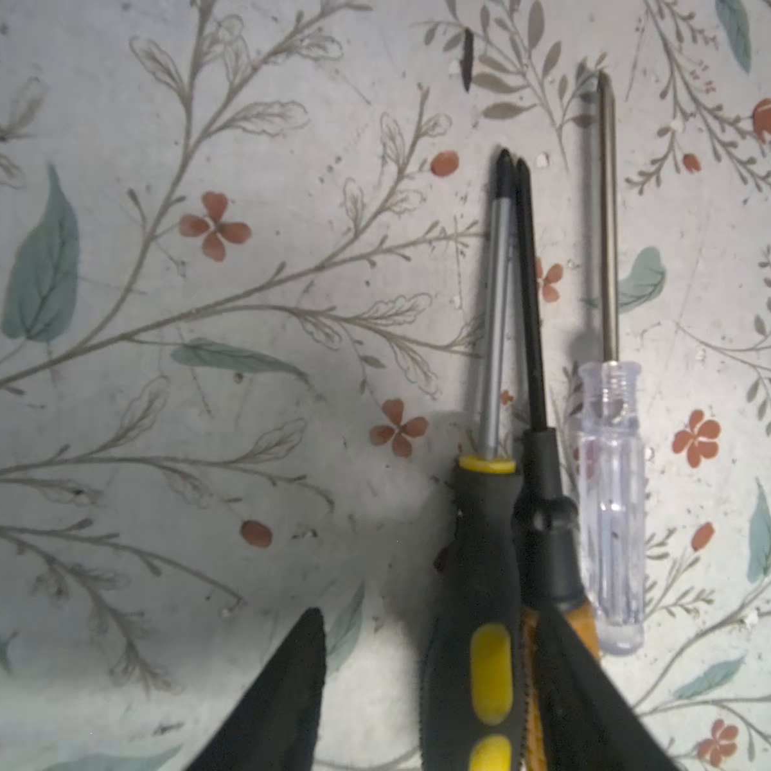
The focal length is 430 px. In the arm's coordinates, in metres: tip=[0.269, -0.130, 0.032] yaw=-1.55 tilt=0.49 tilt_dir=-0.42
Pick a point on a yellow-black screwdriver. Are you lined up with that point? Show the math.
Yellow-black screwdriver: at (478, 567)
Spot straight below the gripper: (406, 586)
Gap right in the image ≈ 0.014 m
Gap up in the image ≈ 0.011 m
Image right, in the arm's axes = (cos(yaw), sin(yaw)) = (cos(-1.55), sin(-1.55)) = (0.021, -1.000)
Image up, in the arm's axes = (-sin(yaw), cos(yaw)) = (1.000, 0.021)
Move = gap right * image right + gap up * image up = 0.014 * (0.021, -1.000) + 0.011 * (1.000, 0.021) = (0.011, -0.014) m
Goal = tip + move = (0.269, -0.130) + (0.011, -0.014) = (0.280, -0.144) m
Length of the move = sqrt(0.011^2 + (-0.014)^2) = 0.018 m
Lined up (within 0.02 m)? 0.018 < 0.02, so yes
